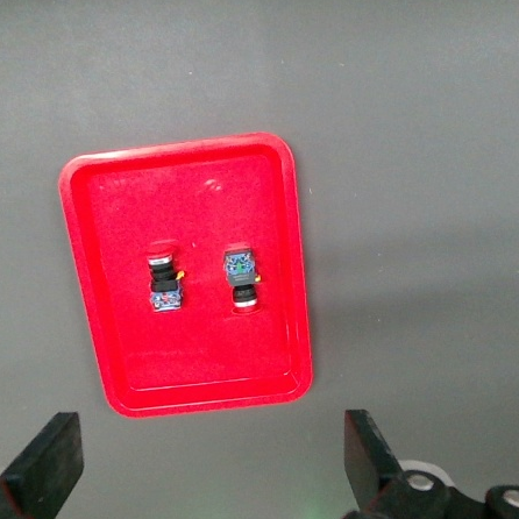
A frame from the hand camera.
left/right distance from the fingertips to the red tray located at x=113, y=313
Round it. From here, 15 centimeters left.
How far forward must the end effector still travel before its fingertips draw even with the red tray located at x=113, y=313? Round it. The red tray located at x=113, y=313 is 40 centimeters ahead.
